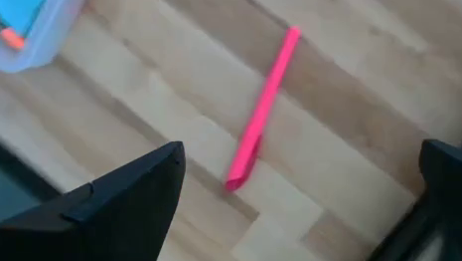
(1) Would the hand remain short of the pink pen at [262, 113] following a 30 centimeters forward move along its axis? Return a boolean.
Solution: False
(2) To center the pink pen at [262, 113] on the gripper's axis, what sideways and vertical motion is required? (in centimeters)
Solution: Left: 2 centimeters, down: 4 centimeters
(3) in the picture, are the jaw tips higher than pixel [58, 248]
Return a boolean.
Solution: True
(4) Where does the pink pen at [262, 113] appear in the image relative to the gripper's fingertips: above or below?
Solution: Above
